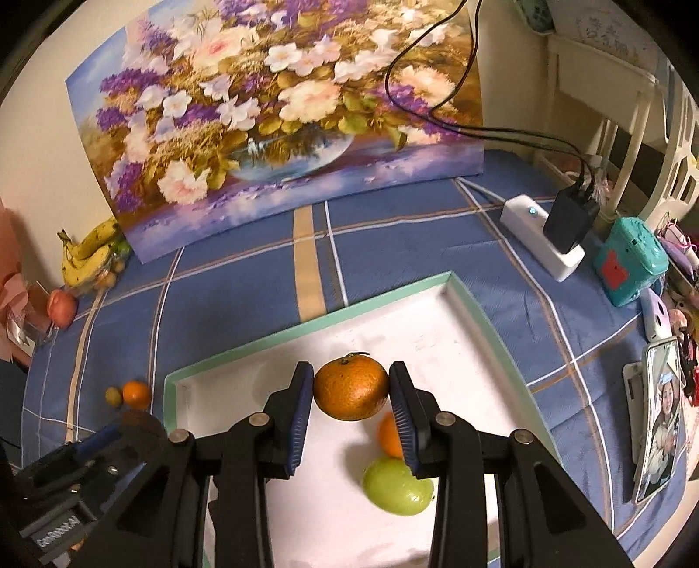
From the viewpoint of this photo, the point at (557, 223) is 0.210 metres away.
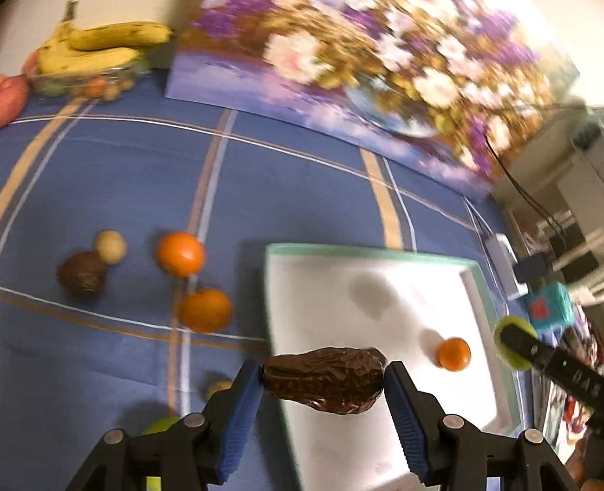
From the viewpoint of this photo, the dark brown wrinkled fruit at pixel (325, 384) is 0.104 metres away.
